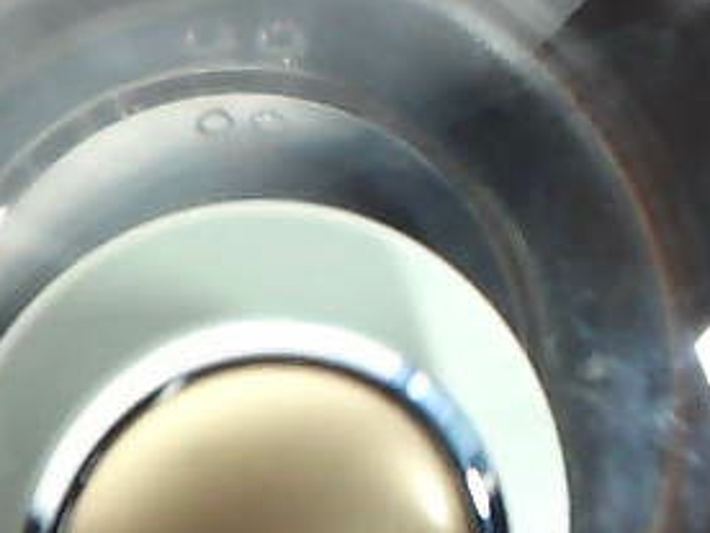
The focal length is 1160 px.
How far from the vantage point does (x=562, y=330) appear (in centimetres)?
26.2

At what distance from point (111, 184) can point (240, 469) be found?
14.8cm

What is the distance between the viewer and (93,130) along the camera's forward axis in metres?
0.245

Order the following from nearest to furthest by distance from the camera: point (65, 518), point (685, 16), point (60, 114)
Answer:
point (65, 518)
point (685, 16)
point (60, 114)

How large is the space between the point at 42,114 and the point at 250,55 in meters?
0.044

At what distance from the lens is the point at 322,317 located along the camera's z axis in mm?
122

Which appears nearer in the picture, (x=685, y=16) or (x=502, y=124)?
(x=685, y=16)

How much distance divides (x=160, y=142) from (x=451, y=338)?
0.132m

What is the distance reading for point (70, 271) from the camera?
0.420 ft

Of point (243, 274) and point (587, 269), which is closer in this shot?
point (243, 274)

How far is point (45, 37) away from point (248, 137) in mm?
50

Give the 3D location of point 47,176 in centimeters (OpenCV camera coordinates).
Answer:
(-6.4, -1.9, 24.3)

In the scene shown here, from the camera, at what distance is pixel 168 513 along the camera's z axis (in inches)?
4.28

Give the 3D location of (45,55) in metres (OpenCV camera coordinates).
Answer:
(-0.060, -0.041, 0.222)

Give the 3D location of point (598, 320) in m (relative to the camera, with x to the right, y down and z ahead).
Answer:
(0.054, 0.012, 0.262)

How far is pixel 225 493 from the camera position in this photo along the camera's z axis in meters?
0.109

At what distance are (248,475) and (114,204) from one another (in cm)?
14.7

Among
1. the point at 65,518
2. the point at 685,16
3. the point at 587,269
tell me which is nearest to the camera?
the point at 65,518

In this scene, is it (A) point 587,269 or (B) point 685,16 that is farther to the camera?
(A) point 587,269

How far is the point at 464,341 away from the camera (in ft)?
0.436

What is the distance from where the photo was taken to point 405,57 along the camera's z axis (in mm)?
241

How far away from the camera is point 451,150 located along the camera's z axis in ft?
0.842

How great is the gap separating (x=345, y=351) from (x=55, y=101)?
0.465 ft
